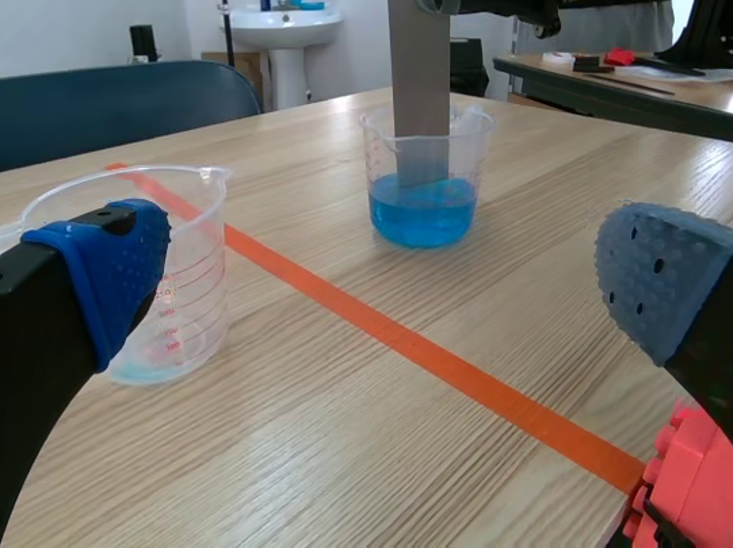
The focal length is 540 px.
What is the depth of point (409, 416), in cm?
24.1
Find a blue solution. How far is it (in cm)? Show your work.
Location: (428, 215)
Opposite edges: (370, 208), (472, 215)
Size in pixels = sqrt((472 - 370)**2 + (215 - 208)**2) = 102 px
Real size ~ 7.2 cm
Depth = focal length * real size / size in pixels = 540 * 7.2 / 102 = 38.1 cm
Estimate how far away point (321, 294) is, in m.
0.33
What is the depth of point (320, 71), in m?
2.79
